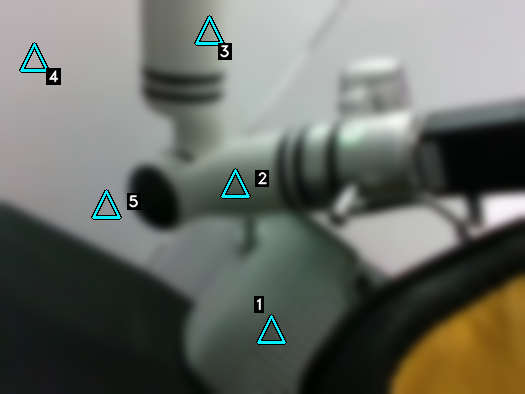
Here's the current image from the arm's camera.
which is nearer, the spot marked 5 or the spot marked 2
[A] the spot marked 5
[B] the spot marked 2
B

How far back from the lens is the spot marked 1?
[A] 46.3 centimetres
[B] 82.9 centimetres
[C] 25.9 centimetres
A

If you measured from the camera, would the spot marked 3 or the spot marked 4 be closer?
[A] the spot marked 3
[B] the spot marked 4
A

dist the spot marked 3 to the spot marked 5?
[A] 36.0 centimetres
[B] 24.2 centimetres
A

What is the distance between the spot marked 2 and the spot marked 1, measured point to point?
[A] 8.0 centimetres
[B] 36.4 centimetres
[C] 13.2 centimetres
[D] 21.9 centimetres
D

